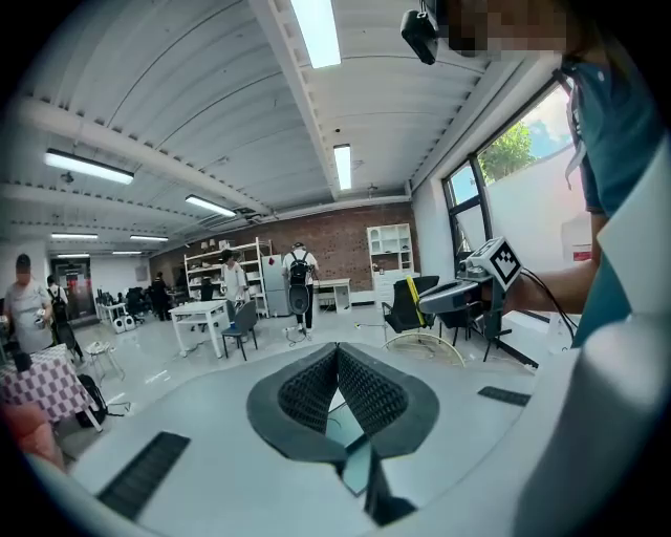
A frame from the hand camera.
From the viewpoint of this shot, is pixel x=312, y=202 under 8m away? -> Yep
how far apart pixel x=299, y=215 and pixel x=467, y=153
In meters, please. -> Between pixel x=299, y=215 and pixel x=467, y=153, the distance is 4.01m.
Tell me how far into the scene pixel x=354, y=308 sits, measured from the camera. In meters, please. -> The depth of pixel x=354, y=308 is 4.19m.
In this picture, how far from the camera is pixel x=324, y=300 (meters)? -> Along the camera's viewing axis, pixel x=324, y=300 is 4.44m out.
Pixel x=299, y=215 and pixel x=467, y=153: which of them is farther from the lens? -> As for pixel x=299, y=215 and pixel x=467, y=153, the farther away is pixel x=299, y=215.
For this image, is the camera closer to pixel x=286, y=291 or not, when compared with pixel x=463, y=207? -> Nope
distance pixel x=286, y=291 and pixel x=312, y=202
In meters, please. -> The straight-line distance between pixel x=286, y=291 and pixel x=312, y=202 is 2.63m.
